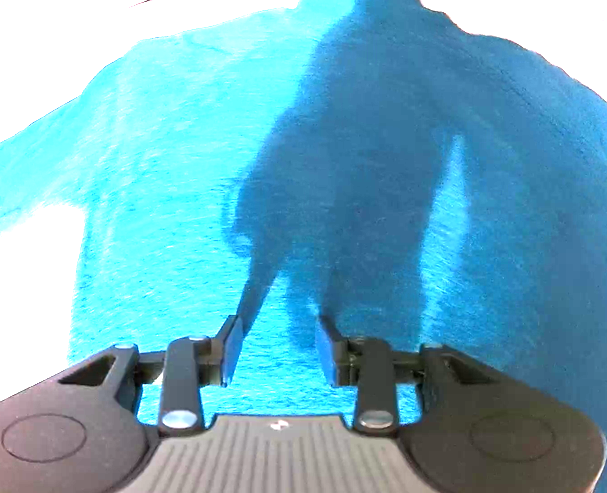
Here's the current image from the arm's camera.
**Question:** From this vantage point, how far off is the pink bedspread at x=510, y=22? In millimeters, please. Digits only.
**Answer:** 297

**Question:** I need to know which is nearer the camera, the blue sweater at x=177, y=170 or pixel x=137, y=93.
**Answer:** blue sweater at x=177, y=170

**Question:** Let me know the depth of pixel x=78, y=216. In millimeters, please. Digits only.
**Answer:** 199

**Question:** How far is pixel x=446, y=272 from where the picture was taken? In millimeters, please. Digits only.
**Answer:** 178

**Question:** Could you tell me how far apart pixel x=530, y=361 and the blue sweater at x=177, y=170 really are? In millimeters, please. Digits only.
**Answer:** 248

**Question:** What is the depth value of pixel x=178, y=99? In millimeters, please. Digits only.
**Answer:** 233

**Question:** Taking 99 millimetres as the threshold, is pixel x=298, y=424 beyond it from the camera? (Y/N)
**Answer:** N.

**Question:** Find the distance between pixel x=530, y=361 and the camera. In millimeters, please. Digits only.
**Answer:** 157

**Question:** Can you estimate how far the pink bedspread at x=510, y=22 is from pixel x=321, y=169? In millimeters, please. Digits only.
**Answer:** 357

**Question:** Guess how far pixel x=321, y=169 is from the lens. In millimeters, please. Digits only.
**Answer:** 203

